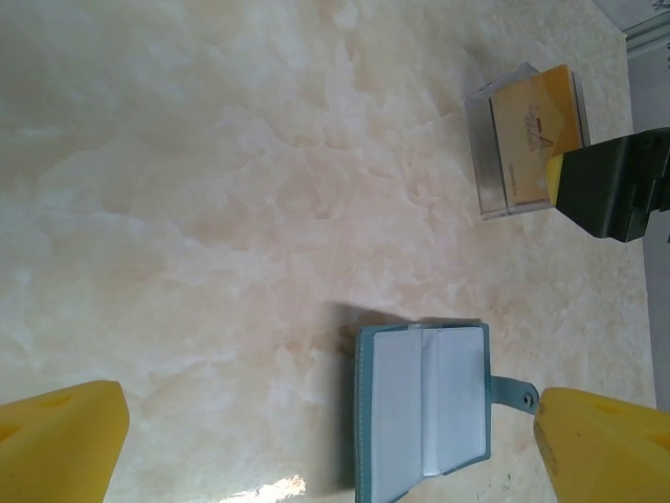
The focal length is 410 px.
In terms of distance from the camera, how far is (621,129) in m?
0.61

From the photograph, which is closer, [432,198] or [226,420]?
[226,420]

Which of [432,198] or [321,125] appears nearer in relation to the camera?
[321,125]

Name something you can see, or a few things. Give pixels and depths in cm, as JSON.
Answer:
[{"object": "orange-gold card", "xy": [534, 121], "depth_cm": 30.0}]

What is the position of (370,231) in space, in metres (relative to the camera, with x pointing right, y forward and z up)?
(0.027, 0.265, 0.015)

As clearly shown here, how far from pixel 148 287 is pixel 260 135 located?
9.7cm

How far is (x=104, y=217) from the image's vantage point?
0.559 feet

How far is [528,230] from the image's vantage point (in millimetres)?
397

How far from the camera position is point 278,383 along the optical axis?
8.47 inches

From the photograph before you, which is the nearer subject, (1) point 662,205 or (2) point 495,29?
(1) point 662,205

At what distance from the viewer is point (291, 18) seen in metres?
0.24

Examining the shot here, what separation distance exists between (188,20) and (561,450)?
22.6 cm

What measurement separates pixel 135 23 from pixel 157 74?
0.93 inches

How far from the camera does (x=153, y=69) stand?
0.19 meters

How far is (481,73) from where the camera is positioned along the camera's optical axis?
366 millimetres

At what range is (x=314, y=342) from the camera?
9.11 inches

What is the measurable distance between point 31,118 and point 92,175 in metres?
0.03

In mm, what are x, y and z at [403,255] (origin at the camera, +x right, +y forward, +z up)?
(52, 283, 0)
